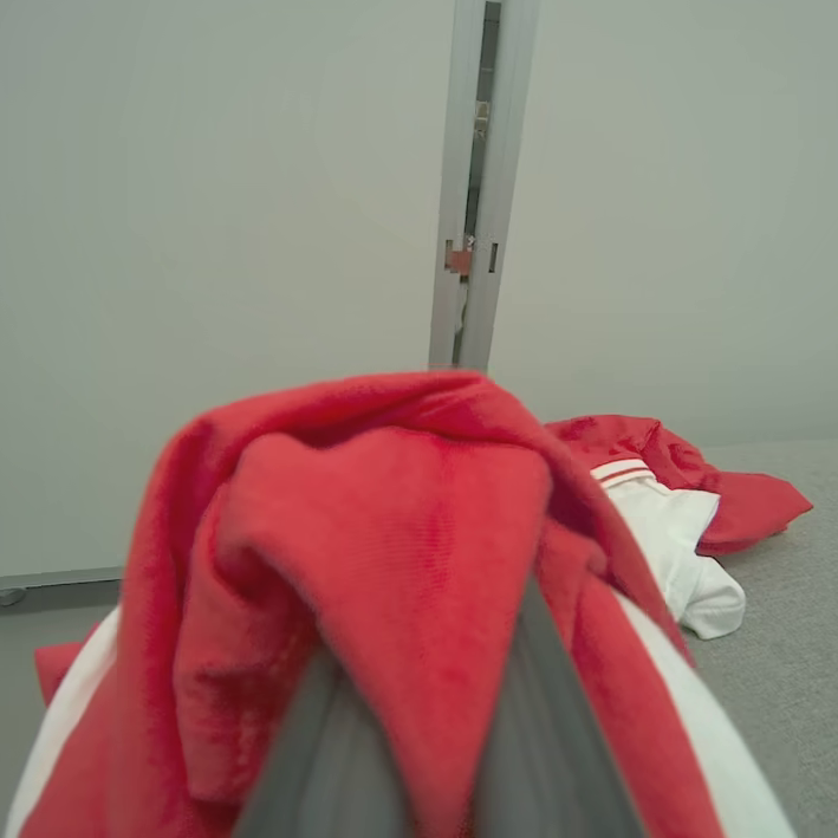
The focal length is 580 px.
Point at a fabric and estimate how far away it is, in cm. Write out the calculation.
Position in the image: (669, 514)
Edge pixels: (642, 462), (736, 627)
Span in pixels = √((736 - 642)² + (627 - 462)²) = 190 px
Actual span ≈ 11.8 cm
Distance = focal length · actual span / span in pixels = 580 · 11.8 / 190 = 36.0 cm
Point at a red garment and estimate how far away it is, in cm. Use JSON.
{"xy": [764, 502], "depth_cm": 39.3}
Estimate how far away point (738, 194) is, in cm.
73.4
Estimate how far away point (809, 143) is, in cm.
72.8
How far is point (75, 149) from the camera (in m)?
0.545
